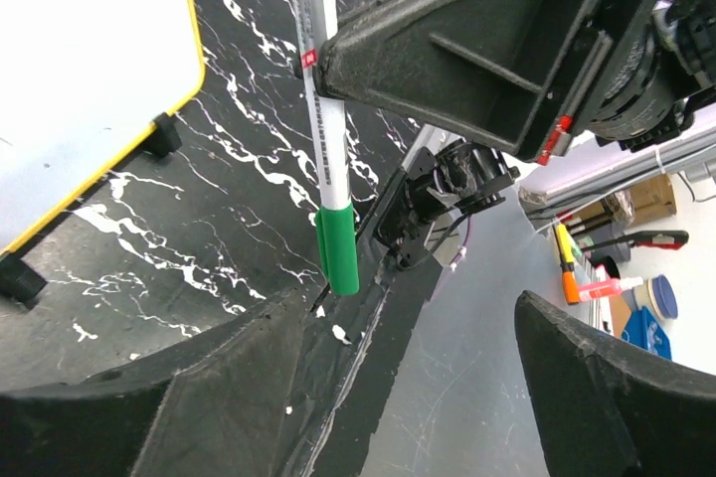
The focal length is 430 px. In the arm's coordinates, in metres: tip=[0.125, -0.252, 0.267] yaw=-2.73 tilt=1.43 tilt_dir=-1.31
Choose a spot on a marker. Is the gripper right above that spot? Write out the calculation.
Marker: at (338, 270)
Going straight down, the gripper lands at: (152, 381)
Error right in the image ≈ -0.015 m (measured parallel to the ground, though from here the point appears right of the landing spot)
Error up in the image ≈ 0.011 m
Image right, in the arm's axes = (cos(yaw), sin(yaw)) = (cos(-2.73), sin(-2.73)) = (-0.916, -0.400)
Image up, in the arm's axes = (-sin(yaw), cos(yaw)) = (0.400, -0.916)
Move = error right × image right + error up × image up = -0.015 × (-0.916, -0.400) + 0.011 × (0.400, -0.916) = (0.018, -0.004) m
Target = tip + move = (0.125, -0.252) + (0.018, -0.004) = (0.143, -0.256) m
Length of the move = √(0.018² + (-0.004)²) = 0.018 m
Lined up (within 0.02 m)? 0.018 < 0.02, so yes
